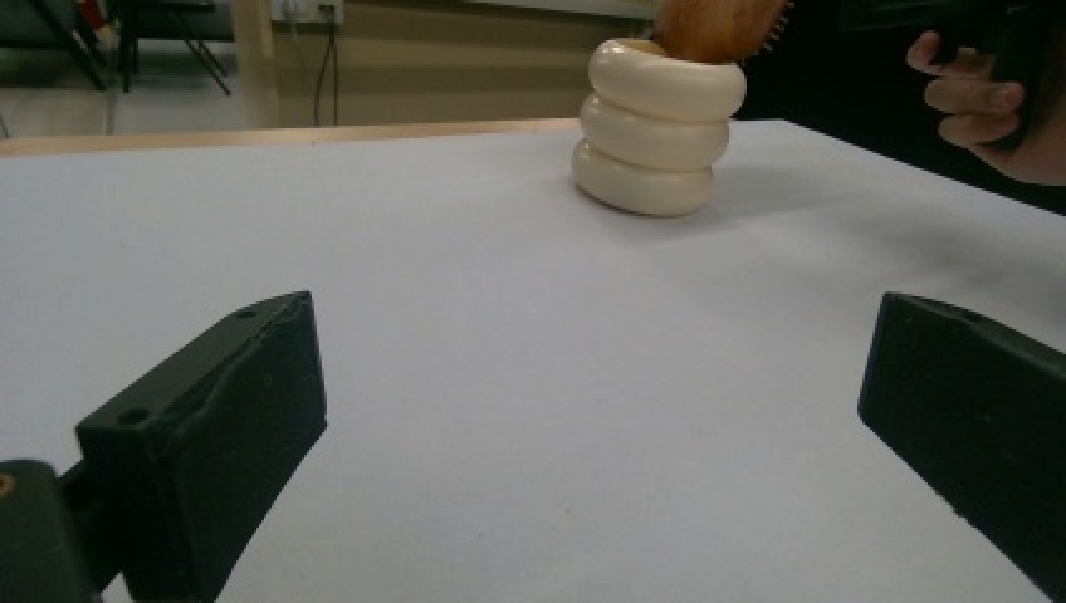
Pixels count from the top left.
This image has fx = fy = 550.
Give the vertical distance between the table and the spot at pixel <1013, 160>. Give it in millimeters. 74 millimeters
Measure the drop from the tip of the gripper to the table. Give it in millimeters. 86 millimeters
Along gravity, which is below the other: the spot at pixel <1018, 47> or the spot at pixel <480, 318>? the spot at pixel <480, 318>
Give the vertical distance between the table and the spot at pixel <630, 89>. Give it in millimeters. 80 millimeters
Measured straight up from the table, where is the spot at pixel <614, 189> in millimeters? 16 millimeters
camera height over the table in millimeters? 147 millimeters
